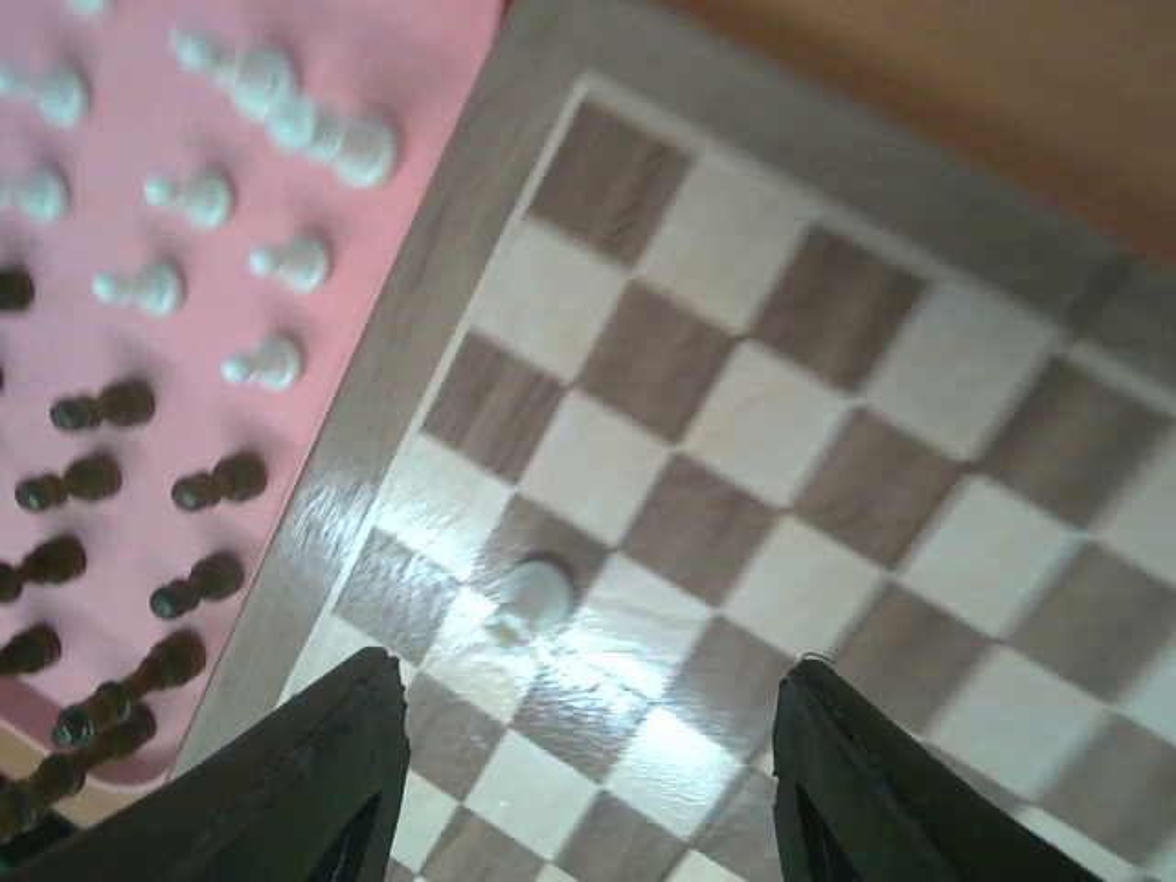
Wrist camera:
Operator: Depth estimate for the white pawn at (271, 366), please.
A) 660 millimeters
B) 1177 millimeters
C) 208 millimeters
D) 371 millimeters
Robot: C) 208 millimeters
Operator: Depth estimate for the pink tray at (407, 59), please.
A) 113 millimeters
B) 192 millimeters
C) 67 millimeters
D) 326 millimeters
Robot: B) 192 millimeters
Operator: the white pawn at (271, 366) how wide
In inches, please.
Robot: 0.5 inches
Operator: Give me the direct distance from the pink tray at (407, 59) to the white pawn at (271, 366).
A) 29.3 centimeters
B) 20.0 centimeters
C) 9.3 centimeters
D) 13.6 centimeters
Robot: C) 9.3 centimeters
